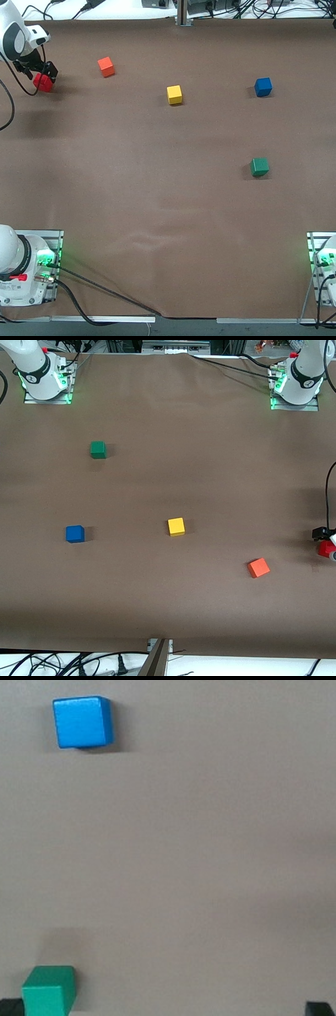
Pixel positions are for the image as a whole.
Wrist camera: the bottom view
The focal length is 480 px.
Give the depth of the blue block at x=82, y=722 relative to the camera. Its depth is about 486 millimetres.
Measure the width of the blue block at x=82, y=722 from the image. Approximately 60 millimetres.
